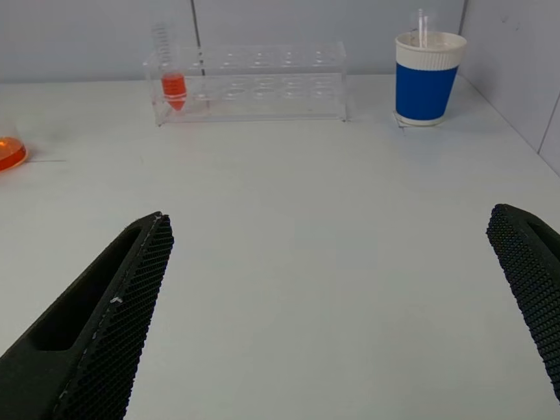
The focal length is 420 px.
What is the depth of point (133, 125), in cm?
52.4
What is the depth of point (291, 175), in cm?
42.3
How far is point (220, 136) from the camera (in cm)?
49.5
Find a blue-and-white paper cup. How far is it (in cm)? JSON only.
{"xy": [426, 65], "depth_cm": 45.3}
